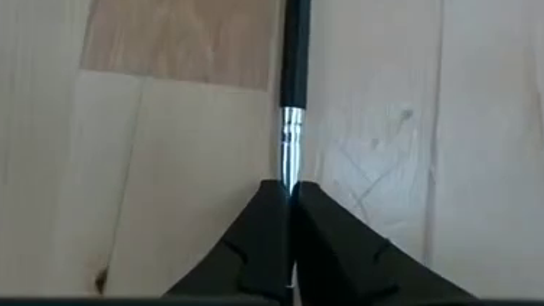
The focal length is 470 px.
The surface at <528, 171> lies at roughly 0.103m from the camera.
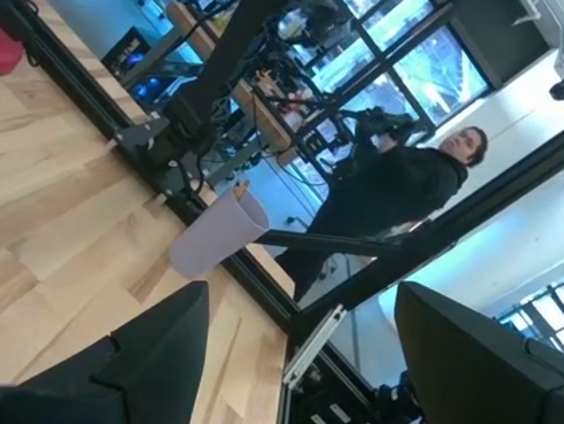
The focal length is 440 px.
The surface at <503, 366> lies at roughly 0.068m from the camera.
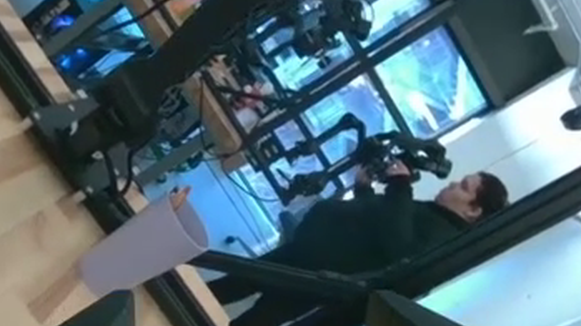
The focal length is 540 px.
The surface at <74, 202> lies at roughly 0.631m from the camera.
